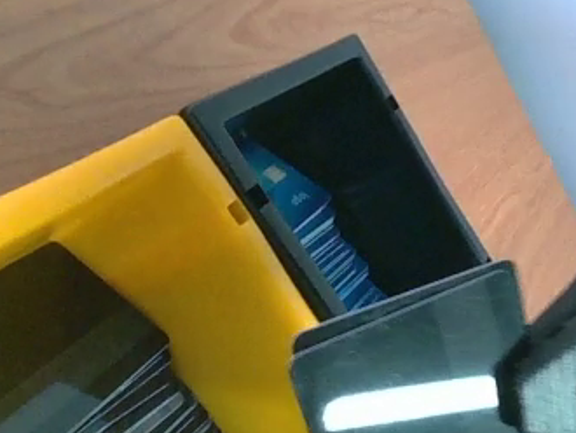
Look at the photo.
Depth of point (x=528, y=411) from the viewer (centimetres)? 14 cm
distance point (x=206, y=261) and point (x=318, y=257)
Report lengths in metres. 0.10 m
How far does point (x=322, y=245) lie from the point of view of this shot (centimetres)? 32 cm
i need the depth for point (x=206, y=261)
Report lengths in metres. 0.22 m
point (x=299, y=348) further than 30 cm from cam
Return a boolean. false
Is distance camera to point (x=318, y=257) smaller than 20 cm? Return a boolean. false
